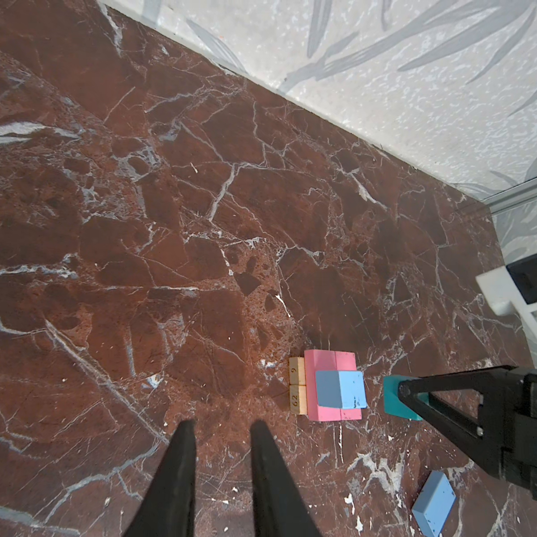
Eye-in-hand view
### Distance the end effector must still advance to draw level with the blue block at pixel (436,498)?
Around 13.0 centimetres to go.

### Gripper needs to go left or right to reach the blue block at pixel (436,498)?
Right, as far as I can tell.

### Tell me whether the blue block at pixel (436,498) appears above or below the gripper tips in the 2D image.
The blue block at pixel (436,498) appears below the gripper tips in the 2D image.

